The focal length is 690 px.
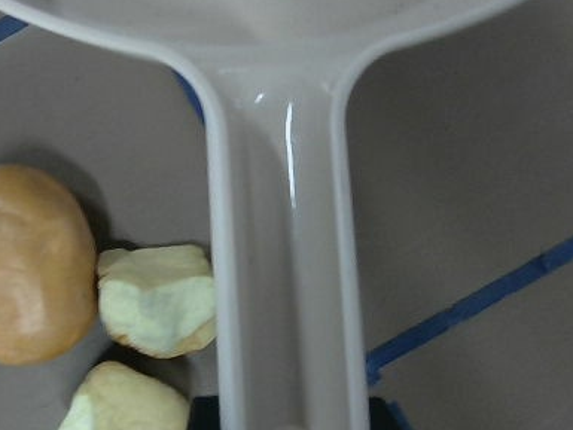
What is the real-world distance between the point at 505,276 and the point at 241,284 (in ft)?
0.81

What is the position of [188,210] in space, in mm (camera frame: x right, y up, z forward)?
(-50, 2, 346)

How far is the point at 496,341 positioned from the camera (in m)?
0.36

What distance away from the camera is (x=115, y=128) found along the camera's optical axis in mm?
342

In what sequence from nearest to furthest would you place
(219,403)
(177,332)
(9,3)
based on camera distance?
(219,403) → (9,3) → (177,332)

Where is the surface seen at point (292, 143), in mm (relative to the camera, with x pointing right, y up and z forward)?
(1, 15, 147)

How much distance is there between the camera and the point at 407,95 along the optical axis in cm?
35.1

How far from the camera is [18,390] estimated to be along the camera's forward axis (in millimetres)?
344

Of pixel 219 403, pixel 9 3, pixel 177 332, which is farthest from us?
pixel 177 332

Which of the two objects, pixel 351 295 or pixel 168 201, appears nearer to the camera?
pixel 351 295

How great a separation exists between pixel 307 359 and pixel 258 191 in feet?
0.12

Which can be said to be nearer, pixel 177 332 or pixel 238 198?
pixel 238 198

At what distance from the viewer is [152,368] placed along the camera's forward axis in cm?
34.7

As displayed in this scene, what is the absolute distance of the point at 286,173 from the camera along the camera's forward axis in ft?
0.48

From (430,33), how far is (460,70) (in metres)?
0.20

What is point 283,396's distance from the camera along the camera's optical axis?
14.0 cm

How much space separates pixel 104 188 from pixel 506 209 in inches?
7.97

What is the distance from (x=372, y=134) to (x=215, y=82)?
0.21m

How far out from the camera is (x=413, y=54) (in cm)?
35.1

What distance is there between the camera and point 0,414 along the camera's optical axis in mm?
344

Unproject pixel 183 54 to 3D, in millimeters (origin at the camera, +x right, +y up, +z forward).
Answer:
(-23, 36, 153)

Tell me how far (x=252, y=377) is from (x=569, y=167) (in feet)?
0.88

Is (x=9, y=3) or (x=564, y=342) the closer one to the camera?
(x=9, y=3)
